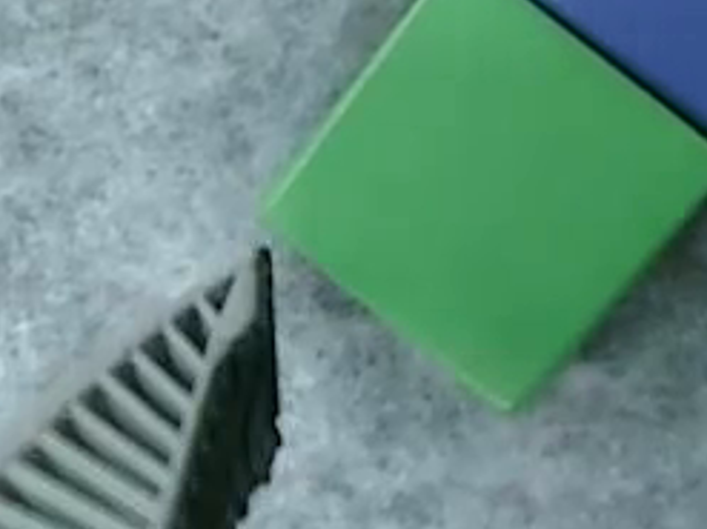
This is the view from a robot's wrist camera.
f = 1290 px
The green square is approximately three centimetres in width.
